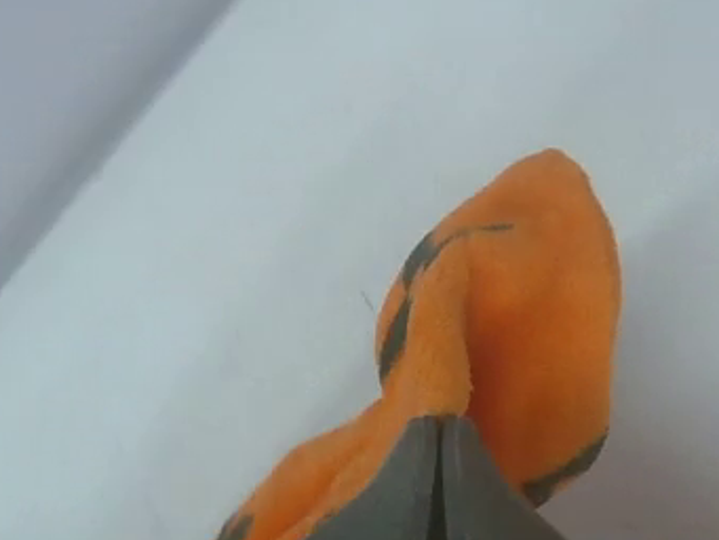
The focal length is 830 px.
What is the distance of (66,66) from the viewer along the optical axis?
0.622 m

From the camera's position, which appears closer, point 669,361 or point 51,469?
point 669,361

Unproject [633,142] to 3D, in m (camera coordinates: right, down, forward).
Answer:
(0.151, -0.070, 0.448)

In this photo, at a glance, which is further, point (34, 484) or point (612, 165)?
point (34, 484)

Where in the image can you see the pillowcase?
(513,279)

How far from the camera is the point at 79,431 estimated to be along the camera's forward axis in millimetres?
645

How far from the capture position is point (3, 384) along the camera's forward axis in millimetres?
704

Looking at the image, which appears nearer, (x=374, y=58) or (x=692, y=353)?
(x=692, y=353)

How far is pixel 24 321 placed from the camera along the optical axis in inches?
27.66

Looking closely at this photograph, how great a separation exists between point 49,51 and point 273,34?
0.154 metres

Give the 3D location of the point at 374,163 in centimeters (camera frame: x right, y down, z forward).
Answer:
(1.1, -6.8, 54.4)

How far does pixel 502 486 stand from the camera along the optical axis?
109 mm

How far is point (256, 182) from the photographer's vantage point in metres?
0.595

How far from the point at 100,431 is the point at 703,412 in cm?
44.3

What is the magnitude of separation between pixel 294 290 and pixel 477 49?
194 millimetres

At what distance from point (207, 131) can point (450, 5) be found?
8.05 inches

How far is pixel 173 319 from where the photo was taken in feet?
2.012

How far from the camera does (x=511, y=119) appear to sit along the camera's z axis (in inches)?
19.53
